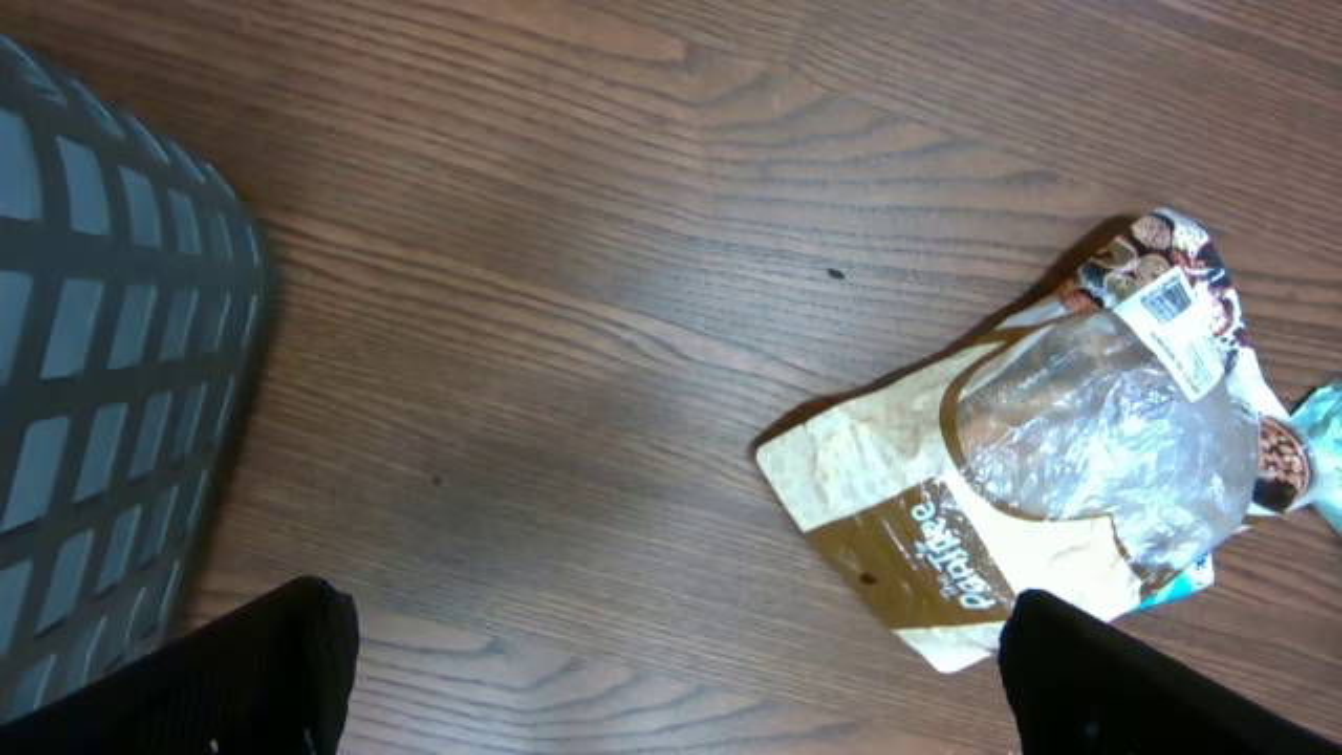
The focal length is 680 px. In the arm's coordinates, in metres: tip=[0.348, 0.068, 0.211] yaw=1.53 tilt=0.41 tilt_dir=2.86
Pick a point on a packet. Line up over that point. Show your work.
Packet: pixel (1045, 468)
Where the gripper would land: (622, 427)
Error right in the image ~ 0.173 m
Error up in the image ~ -0.012 m
Image right, in the arm's axes = (cos(yaw), sin(yaw)) = (cos(1.53), sin(1.53)) = (0.041, 0.999)
Image up, in the arm's axes = (-sin(yaw), cos(yaw)) = (-0.999, 0.041)
Move = error right * image right + error up * image up = 0.173 * (0.041, 0.999) + (-0.012) * (-0.999, 0.041) = (0.019, 0.172) m
Goal = tip + move = (0.348, 0.068) + (0.019, 0.172) = (0.367, 0.240) m
Distance to move = sqrt(0.019**2 + 0.172**2) = 0.173 m
Already lined up (within 0.02 m)? 0.173 >= 0.02, so no
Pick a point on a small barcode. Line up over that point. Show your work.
Small barcode: pixel (1166, 300)
Where the gripper would land: (622, 427)
Error right in the image ~ 0.227 m
Error up in the image ~ 0.058 m
Image right, in the arm's axes = (cos(yaw), sin(yaw)) = (cos(1.53), sin(1.53)) = (0.041, 0.999)
Image up, in the arm's axes = (-sin(yaw), cos(yaw)) = (-0.999, 0.041)
Move = error right * image right + error up * image up = 0.227 * (0.041, 0.999) + 0.058 * (-0.999, 0.041) = (-0.049, 0.229) m
Goal = tip + move = (0.348, 0.068) + (-0.049, 0.229) = (0.299, 0.297) m
Distance to move = sqrt((-0.049)**2 + 0.229**2) = 0.234 m
Already lined up (within 0.02 m)? 0.234 >= 0.02, so no
